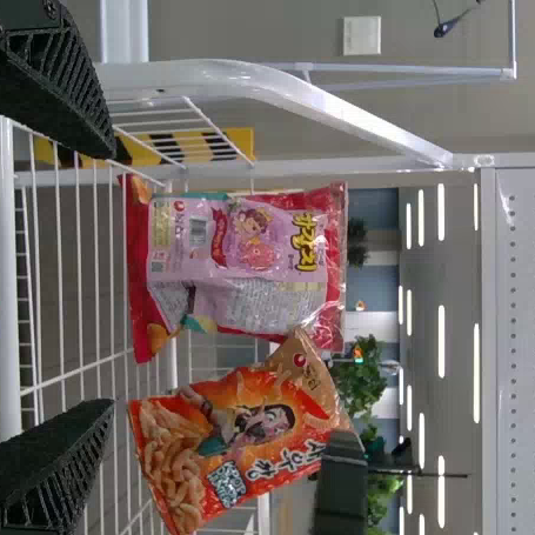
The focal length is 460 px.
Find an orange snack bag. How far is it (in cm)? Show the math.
Position in the image: (229, 440)
Endpoints: (145, 476), (335, 392)
Span in the image = sqrt((335 - 145)^2 + (476 - 392)^2) = 208 px
True span: about 20.4 cm
Distance = focal length * true span / span in the image = 460 * 20.4 / 208 = 45.1 cm
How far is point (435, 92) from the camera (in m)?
1.448
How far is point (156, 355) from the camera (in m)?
0.478
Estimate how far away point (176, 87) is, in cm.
25.4
